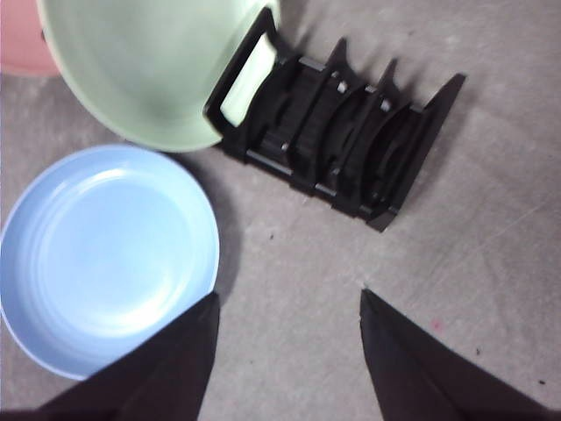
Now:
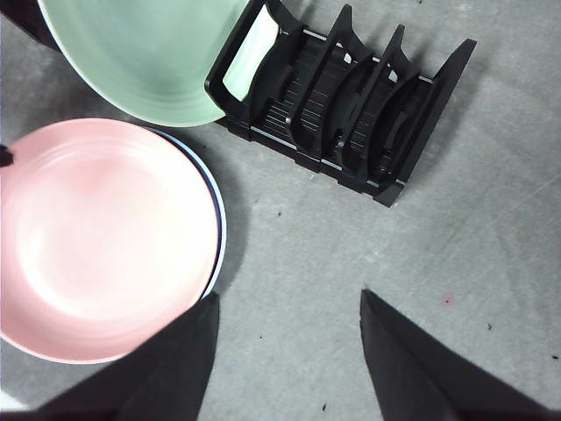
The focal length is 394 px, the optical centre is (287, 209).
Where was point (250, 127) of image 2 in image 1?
[245, 152]
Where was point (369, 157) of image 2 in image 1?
[362, 183]
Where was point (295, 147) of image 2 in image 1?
[290, 173]
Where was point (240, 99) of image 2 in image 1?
[236, 126]
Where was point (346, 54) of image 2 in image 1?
[340, 84]
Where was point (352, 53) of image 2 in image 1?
[346, 82]
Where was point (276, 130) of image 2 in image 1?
[271, 155]
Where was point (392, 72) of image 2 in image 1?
[384, 102]
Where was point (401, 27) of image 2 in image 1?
[394, 61]
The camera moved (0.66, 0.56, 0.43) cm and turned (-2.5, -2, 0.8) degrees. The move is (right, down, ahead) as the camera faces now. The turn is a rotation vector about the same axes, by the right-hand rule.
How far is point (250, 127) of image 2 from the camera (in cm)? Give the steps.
In image 1: (245, 152)
Lens distortion: small
With the camera's turn undone = (245, 152) rotated by (2.5, 2, -0.8) degrees = (258, 135)
Parallax in x = 258 - 250 = 8 px, too small to triangulate
Depth ≈ 34.8 cm
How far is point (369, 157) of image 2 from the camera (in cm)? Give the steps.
In image 1: (362, 183)
Lens distortion: small
With the camera's turn undone = (362, 183) rotated by (2.5, 2, -0.8) degrees = (376, 164)
Parallax in x = 376 - 369 = 7 px, too small to triangulate
Depth ≈ 32.8 cm
